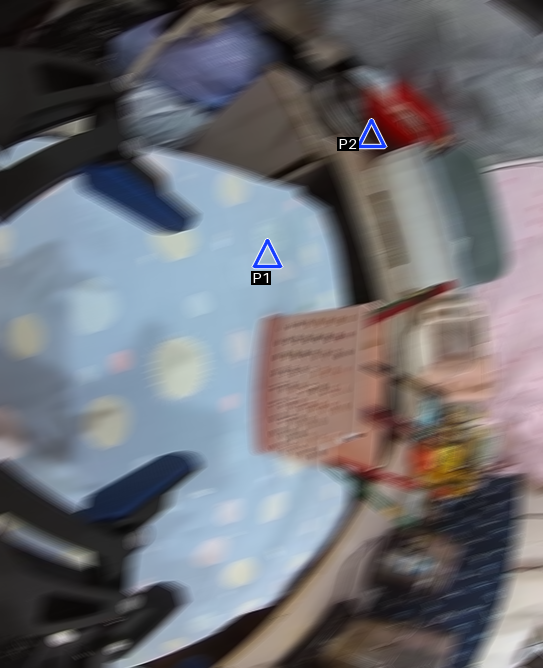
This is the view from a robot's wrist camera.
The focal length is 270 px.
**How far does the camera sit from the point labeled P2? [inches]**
roughly 22.5 inches

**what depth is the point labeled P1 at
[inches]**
roughly 14.7 inches

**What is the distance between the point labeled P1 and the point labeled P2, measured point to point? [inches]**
roughly 22.3 inches

